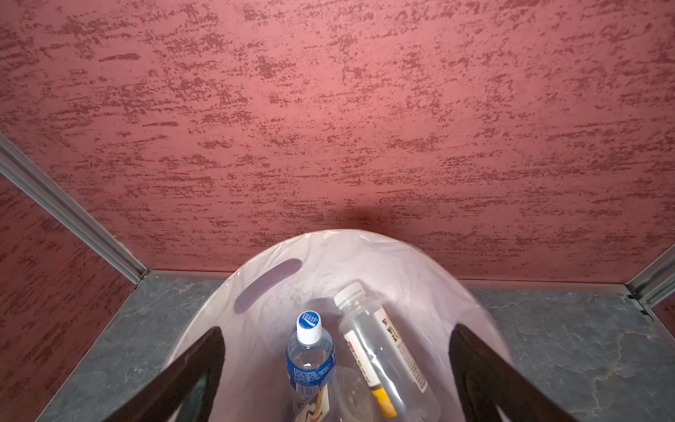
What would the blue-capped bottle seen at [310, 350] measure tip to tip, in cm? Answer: 10.1 centimeters
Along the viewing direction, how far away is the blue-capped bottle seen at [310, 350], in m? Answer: 0.299 meters
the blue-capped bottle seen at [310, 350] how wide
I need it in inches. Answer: 2.4 inches
